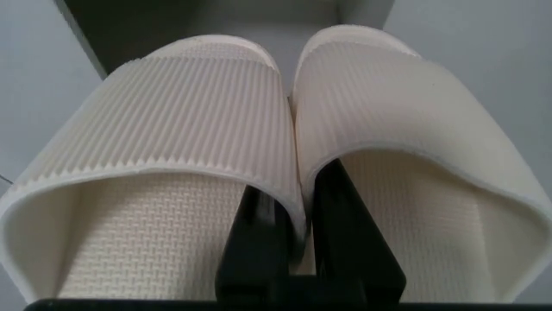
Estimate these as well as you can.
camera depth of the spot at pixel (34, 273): 10 cm.
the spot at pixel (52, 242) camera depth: 11 cm.
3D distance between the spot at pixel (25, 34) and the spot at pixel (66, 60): 3 cm.
